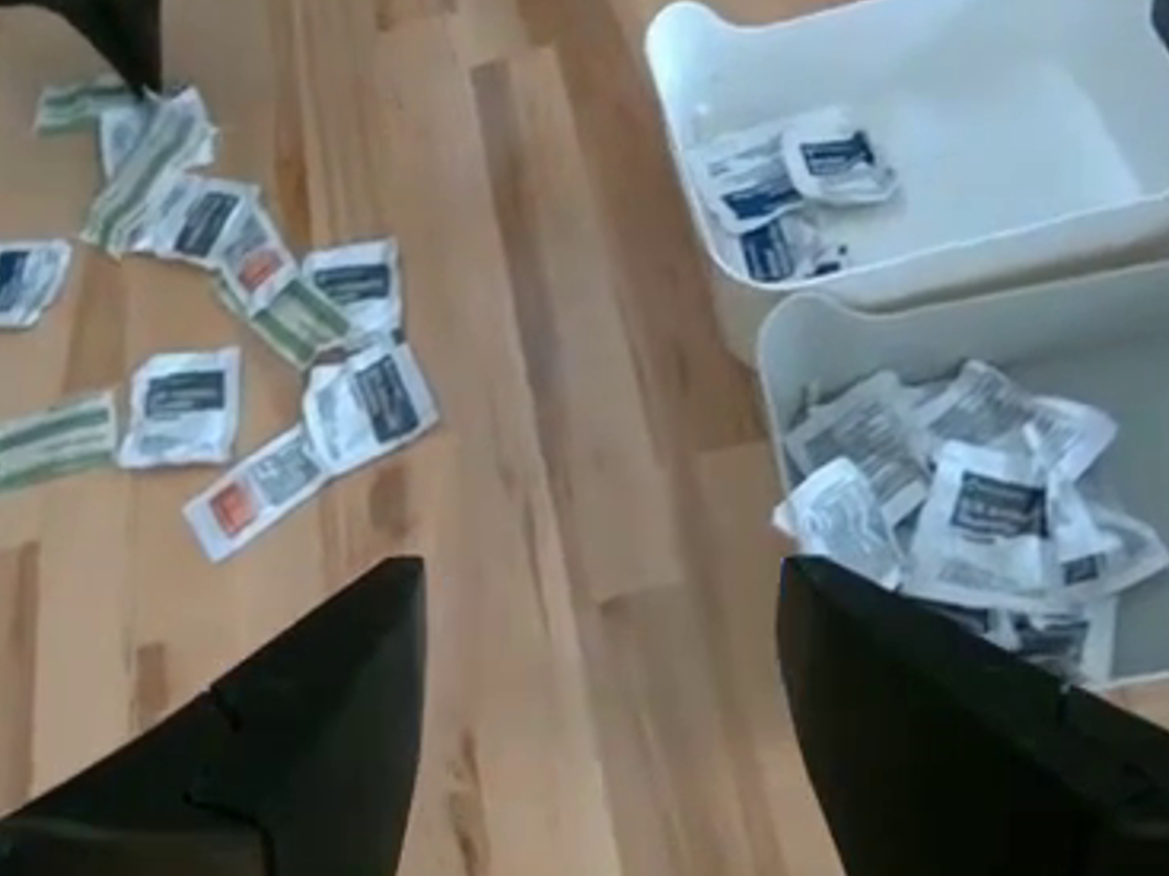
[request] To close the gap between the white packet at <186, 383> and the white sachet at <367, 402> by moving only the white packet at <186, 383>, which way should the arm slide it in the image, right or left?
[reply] Right.
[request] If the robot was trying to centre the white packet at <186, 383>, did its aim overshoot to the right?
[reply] Yes.
